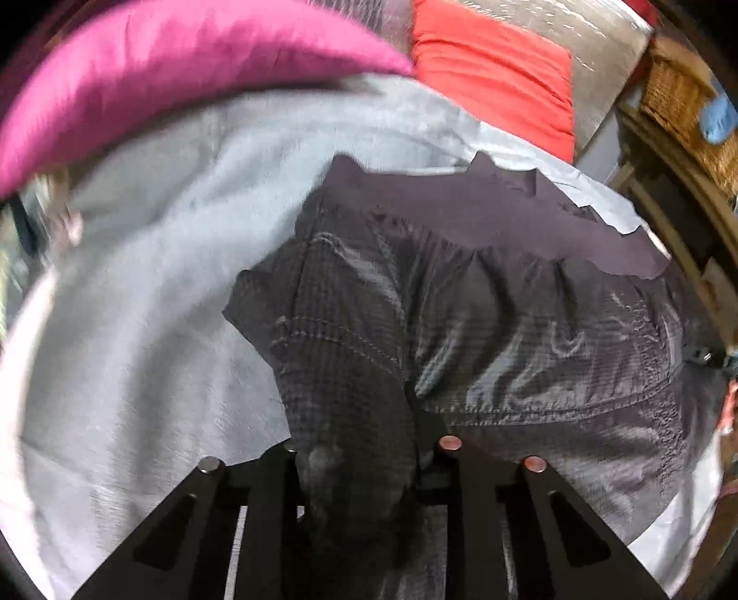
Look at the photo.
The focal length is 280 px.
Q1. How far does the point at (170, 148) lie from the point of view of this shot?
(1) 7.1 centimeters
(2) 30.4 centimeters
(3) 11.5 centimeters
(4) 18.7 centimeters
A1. 4

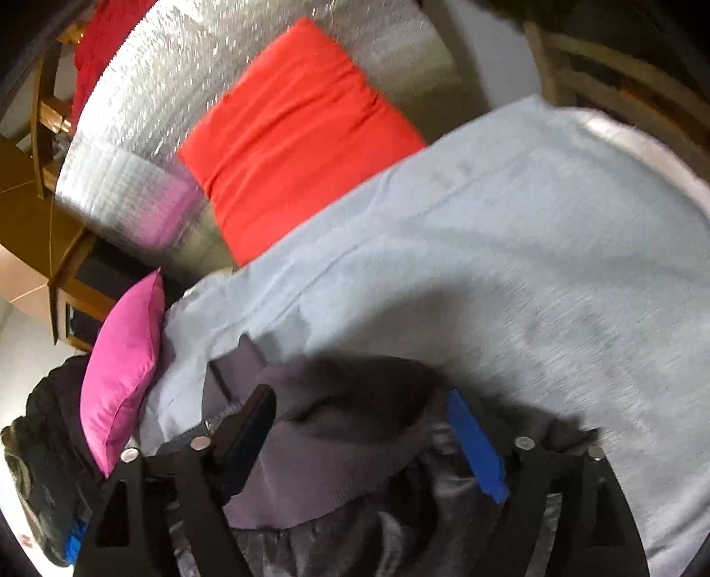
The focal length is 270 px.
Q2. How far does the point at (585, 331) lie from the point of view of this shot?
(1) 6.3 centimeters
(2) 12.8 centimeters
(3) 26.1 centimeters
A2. 2

